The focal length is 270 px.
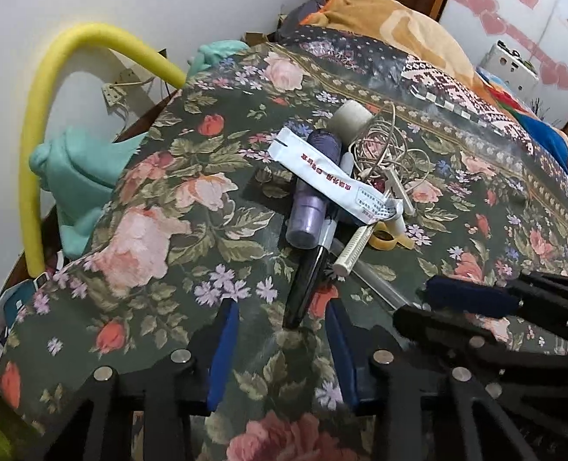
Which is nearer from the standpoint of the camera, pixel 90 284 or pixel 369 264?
pixel 90 284

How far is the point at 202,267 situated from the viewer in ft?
0.461

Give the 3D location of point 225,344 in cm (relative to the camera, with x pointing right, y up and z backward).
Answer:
(-2.1, -4.1, -8.9)

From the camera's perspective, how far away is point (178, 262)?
5.49 inches

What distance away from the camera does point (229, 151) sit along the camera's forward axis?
18.6 centimetres

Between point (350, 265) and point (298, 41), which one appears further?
point (298, 41)

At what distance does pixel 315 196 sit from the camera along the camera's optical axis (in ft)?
0.497

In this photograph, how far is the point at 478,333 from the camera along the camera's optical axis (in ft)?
0.281

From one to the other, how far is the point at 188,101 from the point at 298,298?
0.204 m

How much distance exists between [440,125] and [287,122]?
0.236 m

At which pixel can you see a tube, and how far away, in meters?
[335, 180], 0.156 meters

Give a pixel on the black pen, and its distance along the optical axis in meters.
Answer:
(308, 280), 0.148 meters

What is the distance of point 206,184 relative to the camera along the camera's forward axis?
157mm

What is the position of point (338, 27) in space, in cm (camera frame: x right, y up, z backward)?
(9.2, 34.5, -35.1)

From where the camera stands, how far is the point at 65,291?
116mm

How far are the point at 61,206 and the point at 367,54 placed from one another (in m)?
0.682

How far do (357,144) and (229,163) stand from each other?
0.117 metres

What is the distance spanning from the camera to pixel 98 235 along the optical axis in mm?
171

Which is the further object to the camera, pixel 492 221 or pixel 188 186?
pixel 492 221

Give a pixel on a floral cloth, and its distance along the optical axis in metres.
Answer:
[143, 237], 0.138 metres
